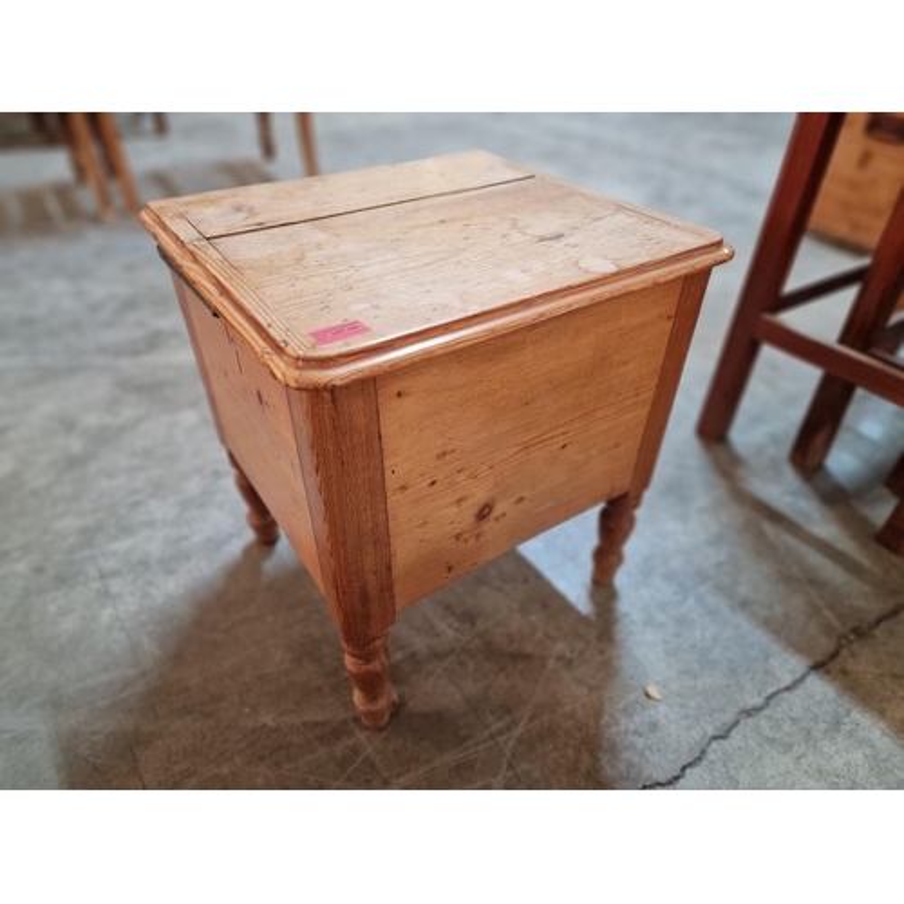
1. The hinged wooden lid at <413, 261> from the turned wooden leg at <371, 680>, distance (millimetres)? Number only.
441
2. Can I get the width of the wooden table leg at <771, 263> (millimetres)? Number only.
52
3. Give me a length estimate for the cabinet side panel at <516, 433>. I need it in millimetres. Number only.
370
